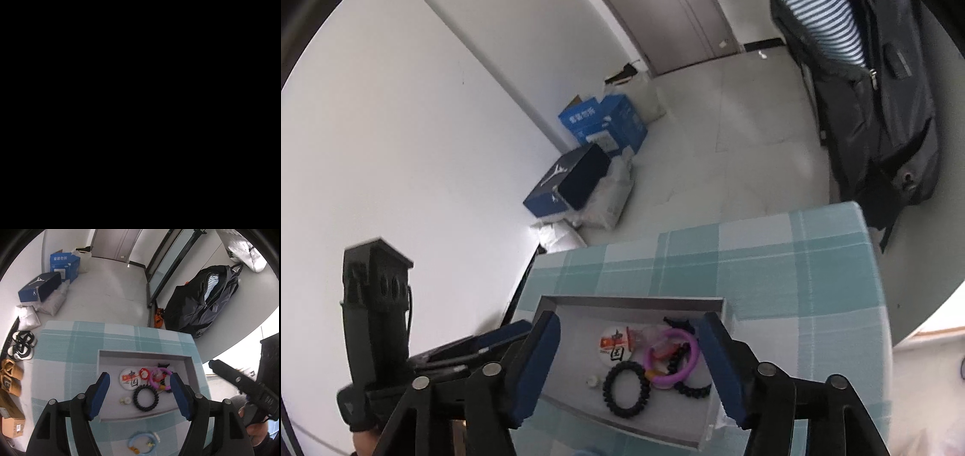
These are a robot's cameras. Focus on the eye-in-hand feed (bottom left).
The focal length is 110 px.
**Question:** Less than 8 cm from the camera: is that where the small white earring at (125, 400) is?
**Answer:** No.

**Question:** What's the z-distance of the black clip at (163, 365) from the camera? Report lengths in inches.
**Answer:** About 8.7 in from the camera.

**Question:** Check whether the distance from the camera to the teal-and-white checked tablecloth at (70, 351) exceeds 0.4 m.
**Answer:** No.

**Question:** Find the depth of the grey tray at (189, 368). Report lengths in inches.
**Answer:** Estimated at 8.2 in.

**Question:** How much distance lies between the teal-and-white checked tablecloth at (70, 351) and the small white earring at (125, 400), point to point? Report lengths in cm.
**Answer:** ~14.0 cm

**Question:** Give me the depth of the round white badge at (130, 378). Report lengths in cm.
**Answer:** 19.4 cm.

